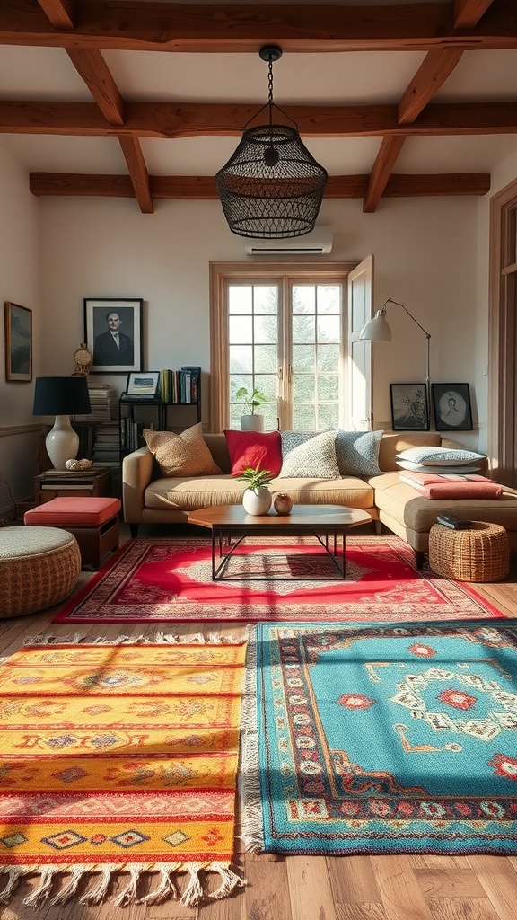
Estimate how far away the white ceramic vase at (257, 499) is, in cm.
414.1
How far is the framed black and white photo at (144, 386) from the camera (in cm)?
640.6
